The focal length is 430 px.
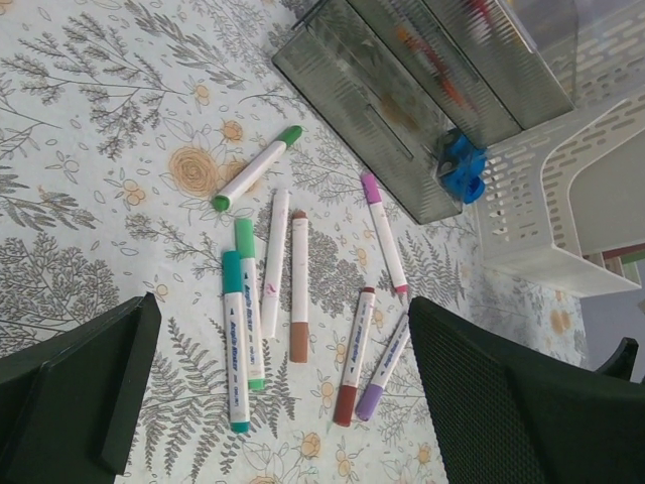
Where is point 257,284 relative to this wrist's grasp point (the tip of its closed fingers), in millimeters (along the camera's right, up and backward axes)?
(-35, -12, -178)

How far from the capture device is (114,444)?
107 millimetres

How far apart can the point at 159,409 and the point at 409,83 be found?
1.602 feet

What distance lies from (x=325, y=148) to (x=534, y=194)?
11.07 inches

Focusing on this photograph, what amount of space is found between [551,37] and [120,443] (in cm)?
60.8

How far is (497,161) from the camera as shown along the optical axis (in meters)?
0.59

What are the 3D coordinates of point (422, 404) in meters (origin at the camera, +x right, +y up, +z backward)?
(0.095, -0.156, -0.422)

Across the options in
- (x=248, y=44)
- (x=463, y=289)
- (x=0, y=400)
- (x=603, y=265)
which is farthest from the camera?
(x=603, y=265)

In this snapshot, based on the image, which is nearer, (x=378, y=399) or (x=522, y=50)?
(x=378, y=399)

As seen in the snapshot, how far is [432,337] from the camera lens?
12.6 cm

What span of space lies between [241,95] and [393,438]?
12.81 inches

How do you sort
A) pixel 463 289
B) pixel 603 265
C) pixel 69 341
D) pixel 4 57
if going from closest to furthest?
pixel 69 341 < pixel 4 57 < pixel 463 289 < pixel 603 265

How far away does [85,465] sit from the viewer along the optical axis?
9.2 cm

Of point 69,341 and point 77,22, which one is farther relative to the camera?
point 77,22

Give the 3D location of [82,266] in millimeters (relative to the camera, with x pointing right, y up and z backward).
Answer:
(-141, -14, -243)

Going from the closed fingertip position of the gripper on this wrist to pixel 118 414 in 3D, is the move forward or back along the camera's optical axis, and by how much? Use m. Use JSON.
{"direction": "back", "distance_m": 0.038}

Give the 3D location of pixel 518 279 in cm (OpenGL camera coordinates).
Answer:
(27.7, -5.4, -63.8)

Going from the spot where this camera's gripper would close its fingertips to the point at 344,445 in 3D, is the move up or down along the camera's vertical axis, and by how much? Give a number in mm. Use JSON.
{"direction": "down", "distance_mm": 141}

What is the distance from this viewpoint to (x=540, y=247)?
1.716ft

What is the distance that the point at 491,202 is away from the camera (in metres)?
0.58

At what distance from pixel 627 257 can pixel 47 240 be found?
0.76 metres

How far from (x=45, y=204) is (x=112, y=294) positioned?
0.213ft

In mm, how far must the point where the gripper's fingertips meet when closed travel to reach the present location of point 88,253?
161

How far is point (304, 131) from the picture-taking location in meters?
0.41

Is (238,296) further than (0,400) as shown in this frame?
Yes

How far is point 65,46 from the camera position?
27.0 centimetres

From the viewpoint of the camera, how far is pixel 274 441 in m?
0.30
